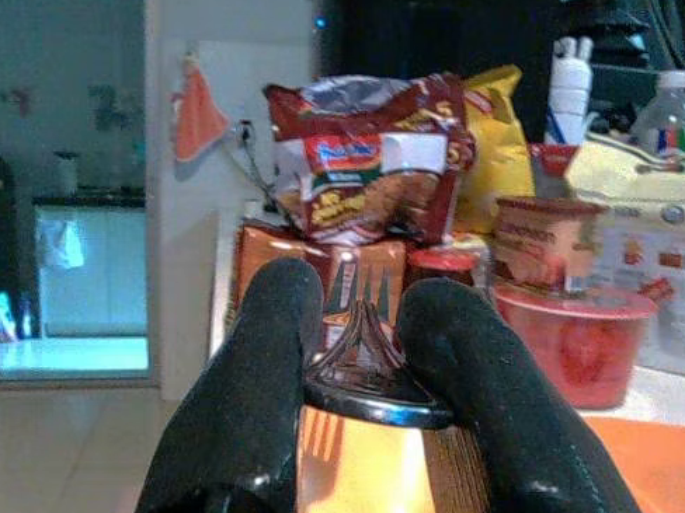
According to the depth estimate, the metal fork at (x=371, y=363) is 0.094 m from the camera.
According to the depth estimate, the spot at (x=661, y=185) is 0.537 m from the camera.
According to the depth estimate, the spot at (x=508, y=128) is 0.548 m from the camera.
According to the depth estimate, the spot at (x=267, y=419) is 0.061 m from the camera.
